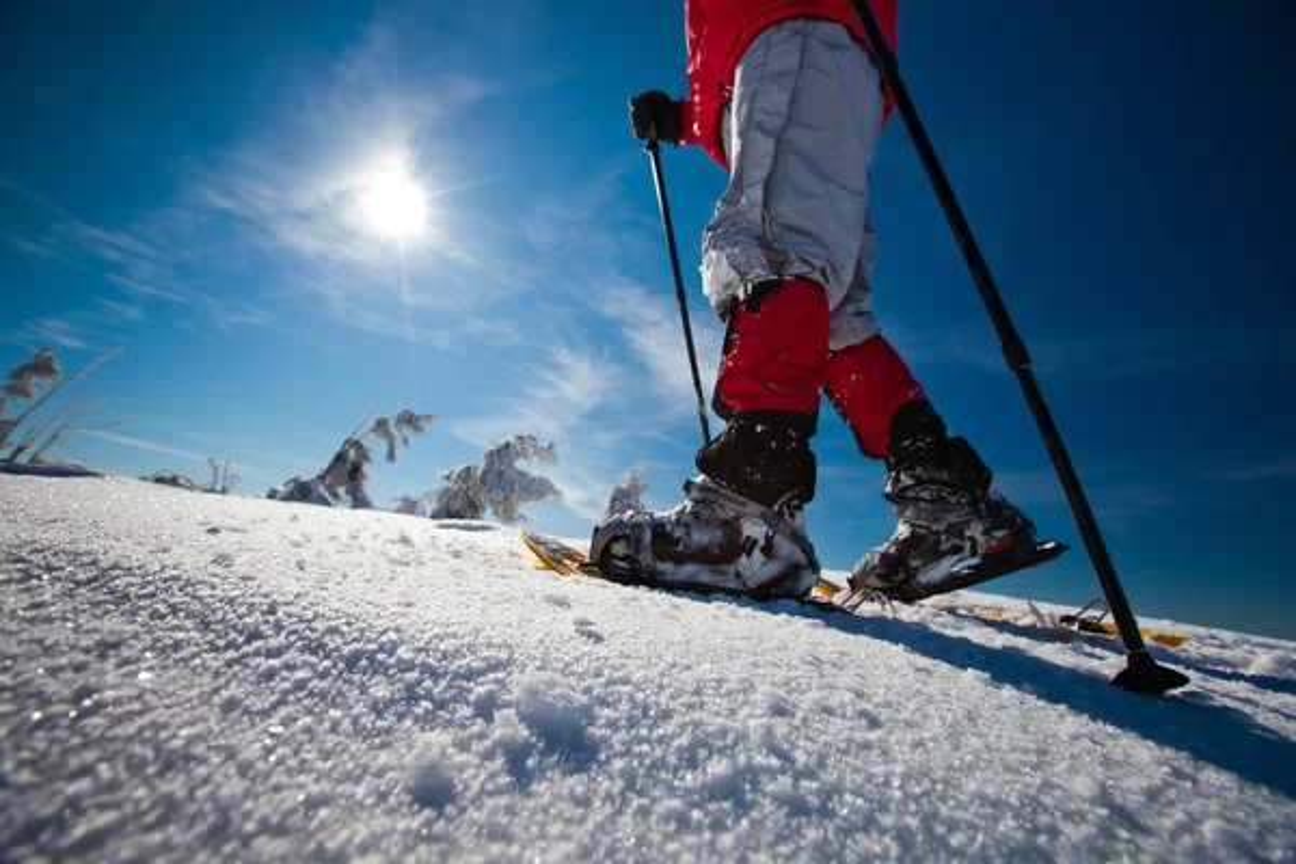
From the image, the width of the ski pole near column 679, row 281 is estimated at 1.8 cm.
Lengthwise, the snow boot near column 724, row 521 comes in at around 28.3 cm.
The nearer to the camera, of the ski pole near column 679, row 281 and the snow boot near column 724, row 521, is the snow boot.
